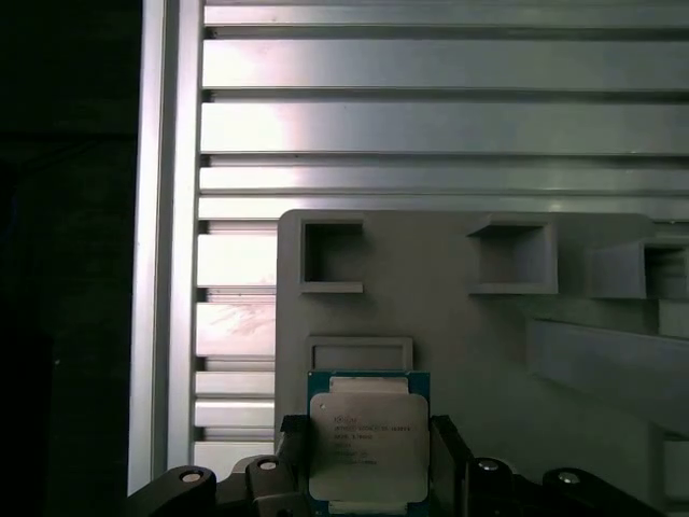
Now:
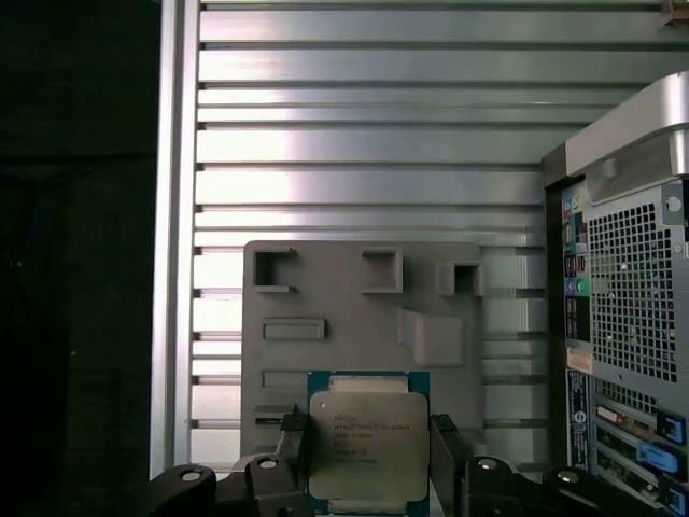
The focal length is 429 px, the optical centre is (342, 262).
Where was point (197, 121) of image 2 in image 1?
[203, 24]
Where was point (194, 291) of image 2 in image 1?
[197, 290]
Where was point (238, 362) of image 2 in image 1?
[269, 405]
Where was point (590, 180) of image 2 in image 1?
out of view
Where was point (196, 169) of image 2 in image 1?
[201, 101]
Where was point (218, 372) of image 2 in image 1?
[235, 421]
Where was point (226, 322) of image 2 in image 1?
[249, 341]
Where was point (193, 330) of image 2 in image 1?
[195, 352]
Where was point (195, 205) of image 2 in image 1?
[200, 156]
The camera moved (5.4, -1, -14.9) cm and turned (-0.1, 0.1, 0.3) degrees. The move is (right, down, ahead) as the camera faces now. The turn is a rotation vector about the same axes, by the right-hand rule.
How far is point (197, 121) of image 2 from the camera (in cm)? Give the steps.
Same point in image 1: (203, 24)
Lens distortion: small
With the camera's turn undone = (203, 24) rotated by (0.1, -0.1, -0.3) degrees = (201, 24)
Shift in y = 24 − 121 = -97 px
Pixels from centre = 24 − 262 = -238 px
Depth = (focal length × move down − pixels from centre × move ahead) ÷ shift = (429 × (-1) − (-238) × (-14.9)) ÷ (-97) = (-429 − 3546.2) ÷ (-97) = -3975.2 ÷ (-97) = 41.0 cm
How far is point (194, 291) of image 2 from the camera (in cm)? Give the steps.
Same point in image 1: (197, 290)
Lens distortion: small
With the camera's turn undone = (197, 290) rotated by (0.1, -0.1, -0.3) degrees = (196, 290)
Shift in x = 196 − 194 = 2 px, too small to triangulate
Depth ≈ 40.0 cm
